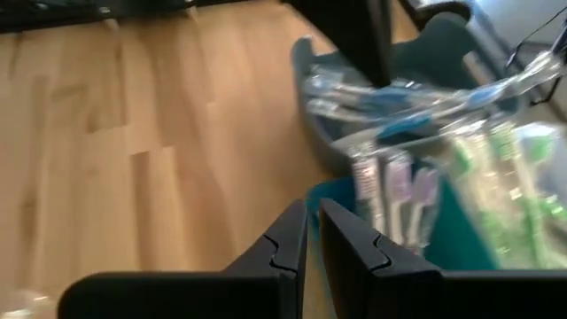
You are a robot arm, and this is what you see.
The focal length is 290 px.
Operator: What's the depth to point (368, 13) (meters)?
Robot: 0.149 m
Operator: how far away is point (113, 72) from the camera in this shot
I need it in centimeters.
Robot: 35.6 cm
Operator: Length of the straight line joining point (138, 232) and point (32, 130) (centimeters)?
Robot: 17.8 cm
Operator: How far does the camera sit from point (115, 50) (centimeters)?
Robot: 37.2 cm
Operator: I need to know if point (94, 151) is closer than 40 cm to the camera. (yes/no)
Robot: yes
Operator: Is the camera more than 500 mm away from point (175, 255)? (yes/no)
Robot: no
